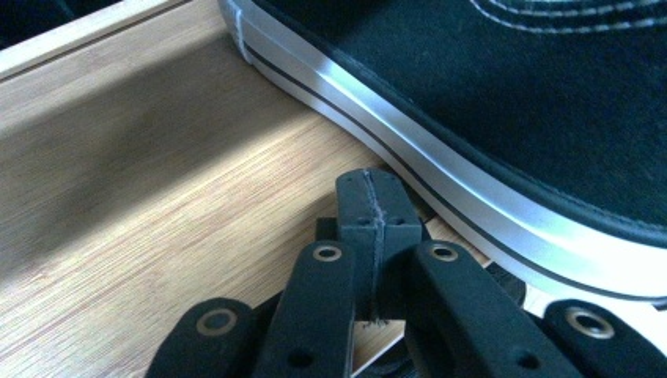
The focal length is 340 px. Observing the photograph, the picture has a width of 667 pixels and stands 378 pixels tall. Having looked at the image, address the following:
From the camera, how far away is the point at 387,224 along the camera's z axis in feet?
0.255

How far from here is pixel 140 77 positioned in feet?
0.542

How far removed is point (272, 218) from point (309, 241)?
0.051 feet

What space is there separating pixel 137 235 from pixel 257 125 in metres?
0.061

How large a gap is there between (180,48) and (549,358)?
0.194 metres

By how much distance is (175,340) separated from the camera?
52mm

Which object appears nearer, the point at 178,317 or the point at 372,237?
the point at 372,237

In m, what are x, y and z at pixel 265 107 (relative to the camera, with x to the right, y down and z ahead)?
(-0.030, -0.035, 0.147)

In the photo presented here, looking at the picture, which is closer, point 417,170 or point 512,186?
point 512,186

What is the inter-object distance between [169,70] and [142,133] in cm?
4.0

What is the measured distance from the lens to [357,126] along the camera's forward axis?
0.426 ft

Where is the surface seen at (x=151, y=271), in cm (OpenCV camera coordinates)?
(-6.0, 2.7, 11.1)

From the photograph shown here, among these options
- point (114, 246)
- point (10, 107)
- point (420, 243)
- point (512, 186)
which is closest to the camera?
point (420, 243)

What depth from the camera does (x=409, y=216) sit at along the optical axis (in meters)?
0.081

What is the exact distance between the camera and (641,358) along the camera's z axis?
0.048 m

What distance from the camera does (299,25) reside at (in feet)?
0.424

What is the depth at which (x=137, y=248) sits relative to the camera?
4.58 inches

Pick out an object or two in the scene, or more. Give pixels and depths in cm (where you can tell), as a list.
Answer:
- bamboo shelf board [158,205]: 12.5 cm
- black sneaker [504,118]
